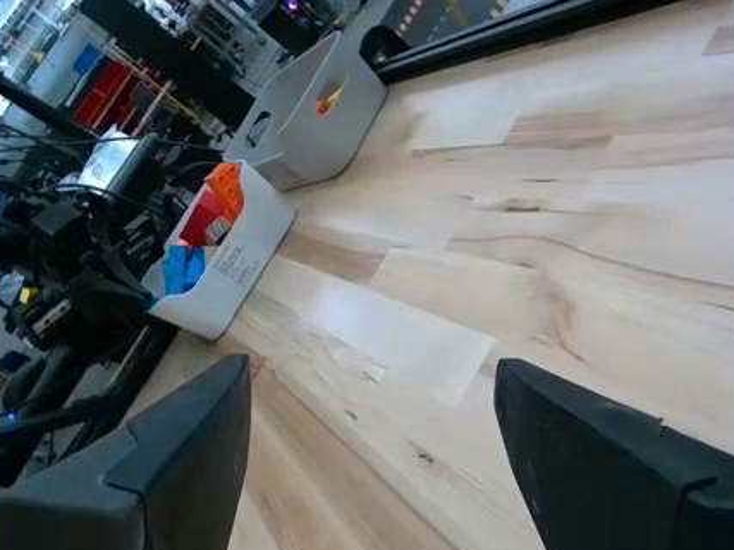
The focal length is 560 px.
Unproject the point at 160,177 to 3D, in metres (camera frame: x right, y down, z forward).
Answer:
(-0.423, -0.199, 1.113)

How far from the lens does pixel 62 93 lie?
4.020 meters

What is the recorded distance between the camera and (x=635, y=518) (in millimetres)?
68

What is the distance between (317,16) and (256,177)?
4462 millimetres

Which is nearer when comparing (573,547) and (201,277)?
(573,547)

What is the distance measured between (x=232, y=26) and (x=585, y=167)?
4.767 meters

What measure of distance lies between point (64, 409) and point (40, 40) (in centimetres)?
424.3

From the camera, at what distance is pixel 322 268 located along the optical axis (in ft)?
1.651

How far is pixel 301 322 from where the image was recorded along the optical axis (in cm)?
47.6

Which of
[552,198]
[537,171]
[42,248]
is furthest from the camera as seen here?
[42,248]

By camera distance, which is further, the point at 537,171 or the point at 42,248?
the point at 42,248

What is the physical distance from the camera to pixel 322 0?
15.008 ft

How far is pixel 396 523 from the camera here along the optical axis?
28.4 centimetres

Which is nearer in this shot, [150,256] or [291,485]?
[291,485]

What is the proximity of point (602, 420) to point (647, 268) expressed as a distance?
203 mm

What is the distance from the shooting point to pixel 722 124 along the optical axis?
0.271m

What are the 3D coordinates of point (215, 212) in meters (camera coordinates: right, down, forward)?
(-0.172, -0.071, 0.621)

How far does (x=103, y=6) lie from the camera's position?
11.215 feet

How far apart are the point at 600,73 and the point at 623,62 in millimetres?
15

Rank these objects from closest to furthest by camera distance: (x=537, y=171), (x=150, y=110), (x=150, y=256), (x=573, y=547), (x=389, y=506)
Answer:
1. (x=573, y=547)
2. (x=389, y=506)
3. (x=537, y=171)
4. (x=150, y=256)
5. (x=150, y=110)

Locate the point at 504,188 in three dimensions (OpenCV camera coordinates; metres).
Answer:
(0.088, -0.056, 0.368)

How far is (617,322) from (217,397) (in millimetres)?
217

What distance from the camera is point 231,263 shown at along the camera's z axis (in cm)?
59.2
